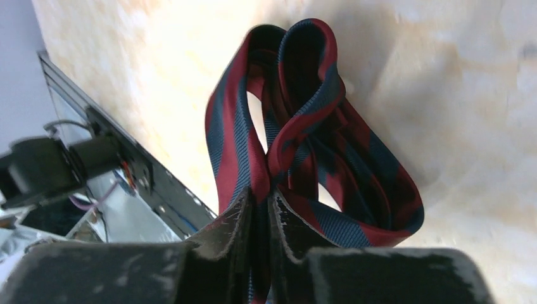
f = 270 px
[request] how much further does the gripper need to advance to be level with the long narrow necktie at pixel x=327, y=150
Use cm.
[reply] 2.8
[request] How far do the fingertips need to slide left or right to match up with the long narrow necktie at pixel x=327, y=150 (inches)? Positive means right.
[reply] +1.5
